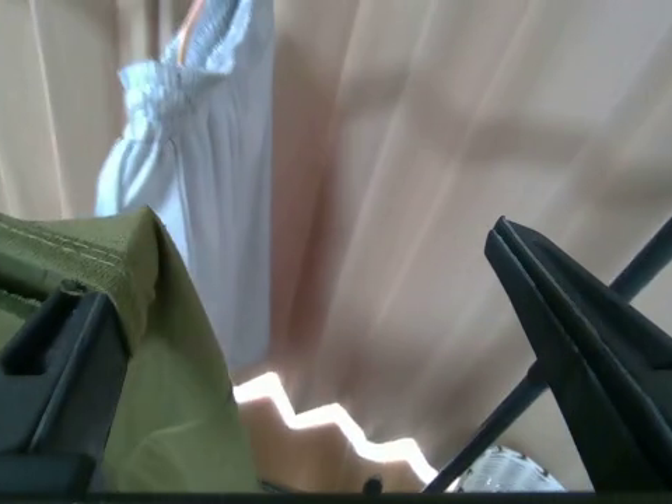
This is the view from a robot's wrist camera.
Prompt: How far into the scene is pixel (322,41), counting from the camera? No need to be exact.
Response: The depth is 56 centimetres.

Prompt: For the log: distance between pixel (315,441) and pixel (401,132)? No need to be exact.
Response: Roughly 78 centimetres in a straight line.

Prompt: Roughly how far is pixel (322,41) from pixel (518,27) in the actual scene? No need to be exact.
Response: Just about 22 centimetres.

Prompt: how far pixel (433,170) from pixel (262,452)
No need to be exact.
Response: They're about 76 centimetres apart.

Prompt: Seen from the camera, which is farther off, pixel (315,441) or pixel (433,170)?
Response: It's pixel (315,441).

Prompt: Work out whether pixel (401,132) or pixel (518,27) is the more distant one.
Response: Pixel (401,132).

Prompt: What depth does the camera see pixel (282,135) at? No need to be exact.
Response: I'd say 66 centimetres.

